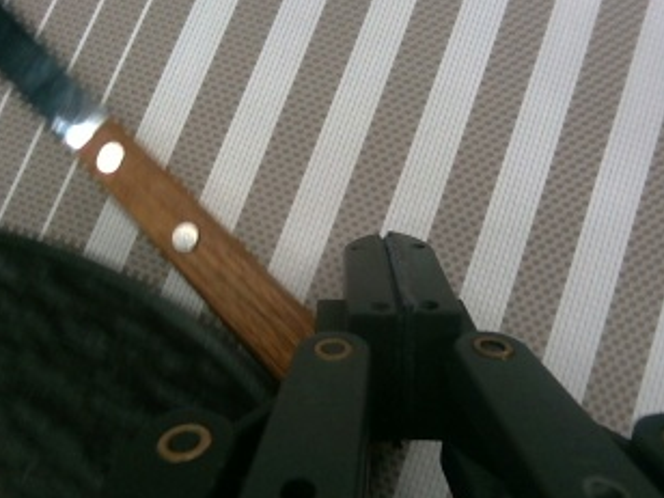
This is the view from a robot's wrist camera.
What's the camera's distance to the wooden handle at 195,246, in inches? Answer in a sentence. From where the picture was taken, the wooden handle at 195,246 is about 4 in away.
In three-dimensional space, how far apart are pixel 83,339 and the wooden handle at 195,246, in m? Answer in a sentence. The straight-line distance between pixel 83,339 and the wooden handle at 195,246 is 0.03 m.
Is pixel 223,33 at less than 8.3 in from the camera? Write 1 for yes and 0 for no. 1
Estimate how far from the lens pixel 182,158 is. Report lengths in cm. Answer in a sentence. From the lens, pixel 182,158 is about 12 cm away.
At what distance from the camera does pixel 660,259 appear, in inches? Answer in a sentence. Pixel 660,259 is at a depth of 4 in.
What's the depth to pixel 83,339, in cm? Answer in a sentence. Relative to the camera, pixel 83,339 sits at a depth of 10 cm.
